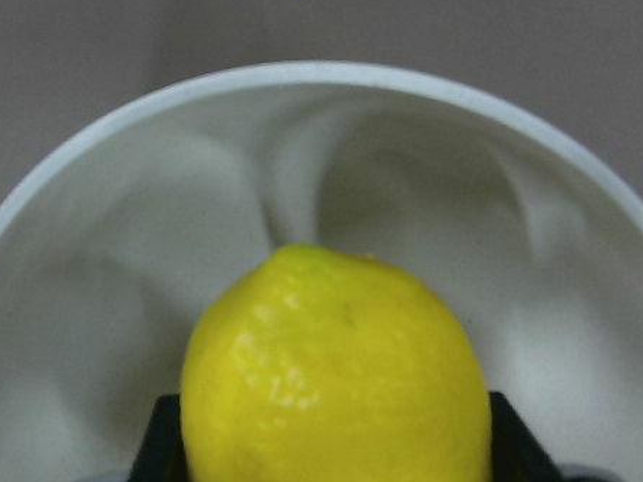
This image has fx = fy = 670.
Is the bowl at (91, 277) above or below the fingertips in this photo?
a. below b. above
b
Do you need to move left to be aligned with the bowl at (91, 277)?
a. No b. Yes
b
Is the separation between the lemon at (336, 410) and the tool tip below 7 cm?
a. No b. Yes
b
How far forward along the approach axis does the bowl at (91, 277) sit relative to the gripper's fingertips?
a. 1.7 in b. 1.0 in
b
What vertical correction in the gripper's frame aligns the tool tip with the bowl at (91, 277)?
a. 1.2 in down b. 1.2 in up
b
